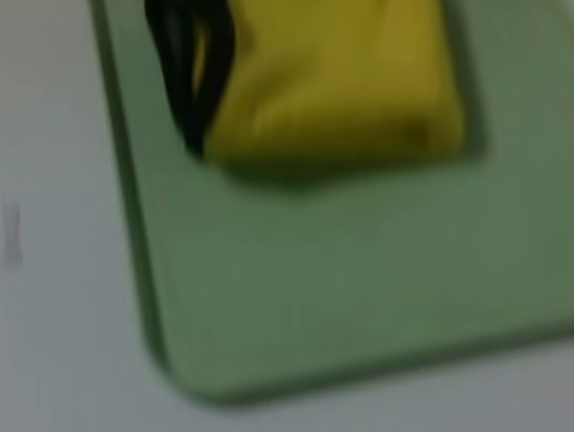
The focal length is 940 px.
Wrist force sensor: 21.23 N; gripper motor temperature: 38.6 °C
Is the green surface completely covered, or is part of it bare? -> Much of it is bare.
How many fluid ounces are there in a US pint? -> 16 fluid ounces
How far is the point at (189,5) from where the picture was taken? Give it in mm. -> 505 mm
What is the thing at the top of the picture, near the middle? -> A soft-looking yellow item with black edging
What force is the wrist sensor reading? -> 21.23 N
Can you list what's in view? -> A yellow and black item, a green tray or board, and a pale surface
